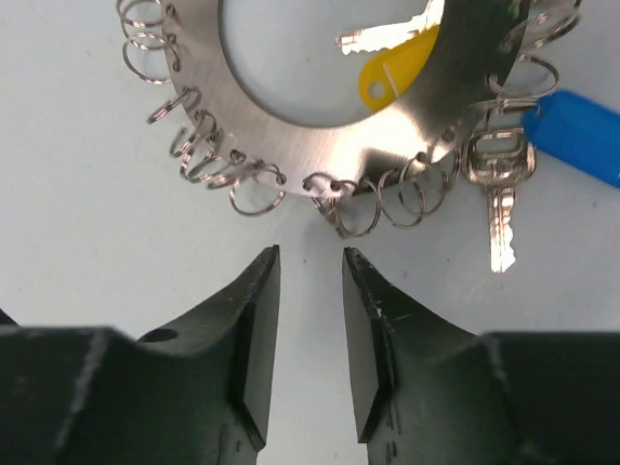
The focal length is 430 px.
If the blue-tagged key at (595, 141) were stacked directly on top of the yellow-headed key at (396, 70), which way would the blue-tagged key at (595, 141) have to shift sideways in the image: left or right?
left

From the camera's view, is the claim 'the yellow-headed key at (396, 70) is not left of the blue-tagged key at (595, 141)' mistaken?
yes

